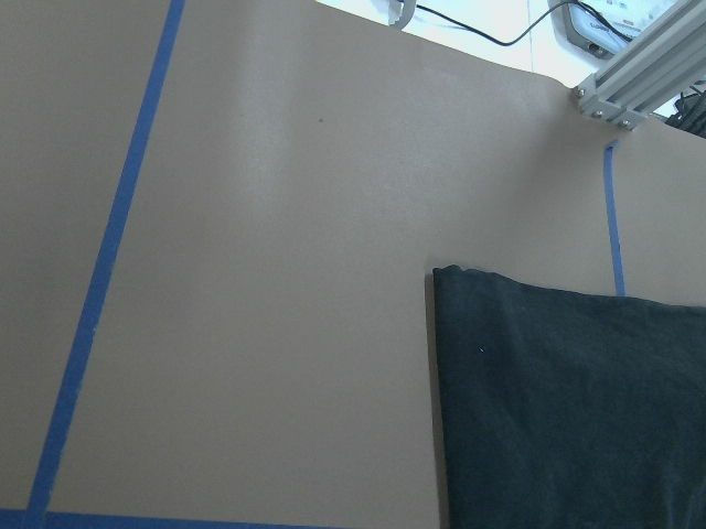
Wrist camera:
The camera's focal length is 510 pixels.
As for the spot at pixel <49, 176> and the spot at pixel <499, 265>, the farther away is the spot at pixel <499, 265>.
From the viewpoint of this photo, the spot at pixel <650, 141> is 52.0 cm away.
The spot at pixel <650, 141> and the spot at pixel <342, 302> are 38.3 cm apart.
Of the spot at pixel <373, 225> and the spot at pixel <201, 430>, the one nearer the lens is the spot at pixel <201, 430>.
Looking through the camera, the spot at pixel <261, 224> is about 35.1 cm away.
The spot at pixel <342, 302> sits 35.3 cm from the camera.
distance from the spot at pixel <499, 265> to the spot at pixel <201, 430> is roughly 25.1 cm
